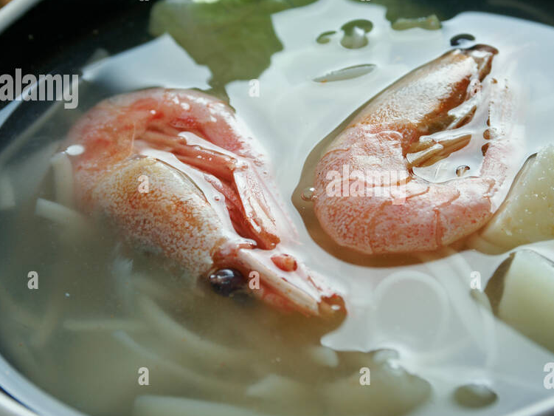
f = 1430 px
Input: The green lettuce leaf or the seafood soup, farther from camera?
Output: the green lettuce leaf
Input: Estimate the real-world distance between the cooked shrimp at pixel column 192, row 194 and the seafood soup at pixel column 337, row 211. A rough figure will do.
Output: 2 cm
